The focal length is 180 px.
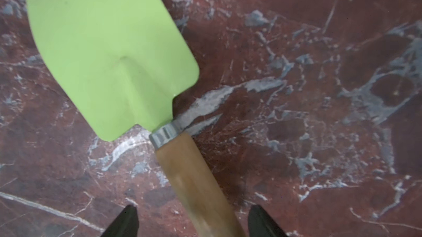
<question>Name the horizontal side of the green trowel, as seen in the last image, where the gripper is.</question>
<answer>right</answer>
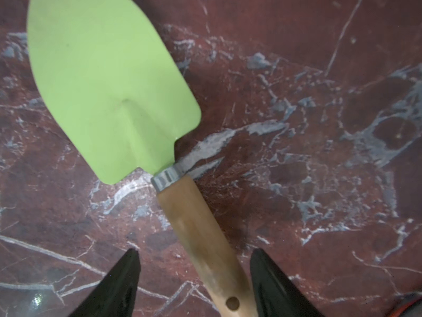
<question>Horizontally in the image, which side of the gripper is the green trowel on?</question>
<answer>left</answer>
